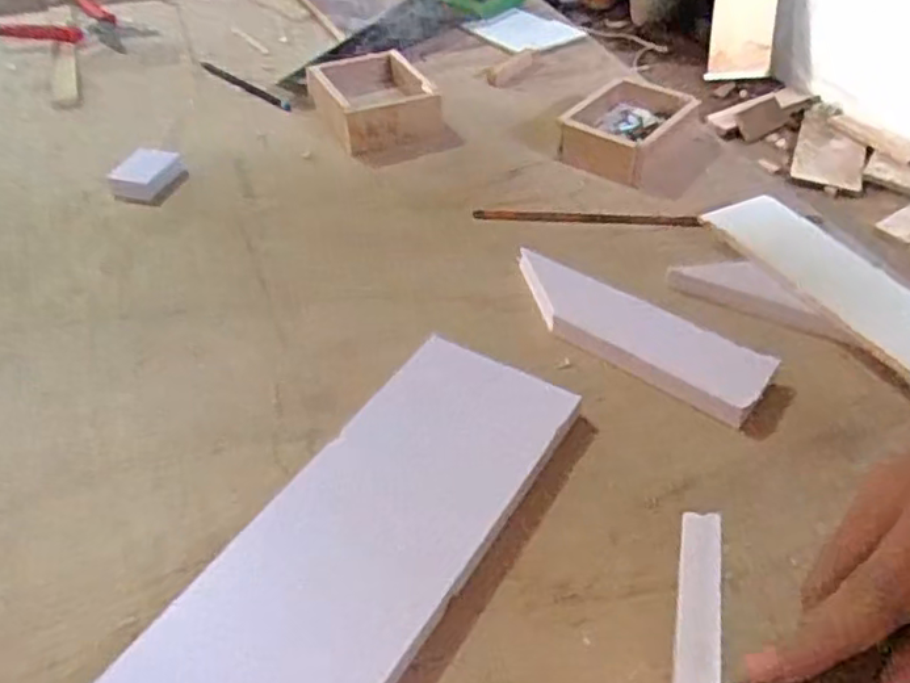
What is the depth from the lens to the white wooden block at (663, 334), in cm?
58.1
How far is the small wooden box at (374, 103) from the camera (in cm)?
84.6
